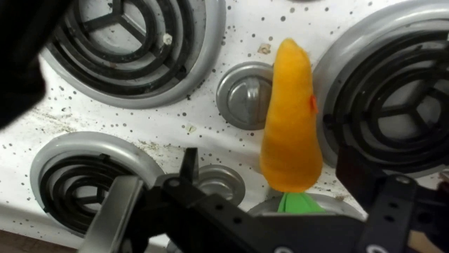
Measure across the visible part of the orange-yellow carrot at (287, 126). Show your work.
True size: about 3.3 cm
Edges: (264, 126), (316, 126)
Size in the image = 316 - 264 = 52 px
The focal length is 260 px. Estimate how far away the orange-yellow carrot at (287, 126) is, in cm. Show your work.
Distance from the camera = focal length * true size / size in the image = 260 * 3.3 / 52 = 16.5 cm
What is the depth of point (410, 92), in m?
0.17
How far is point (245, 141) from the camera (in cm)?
21.3
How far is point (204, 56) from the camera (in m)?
0.17
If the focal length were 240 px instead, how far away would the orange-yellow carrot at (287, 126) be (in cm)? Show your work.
Distance from the camera = focal length * true size / size in the image = 240 * 3.3 / 52 = 15.2 cm
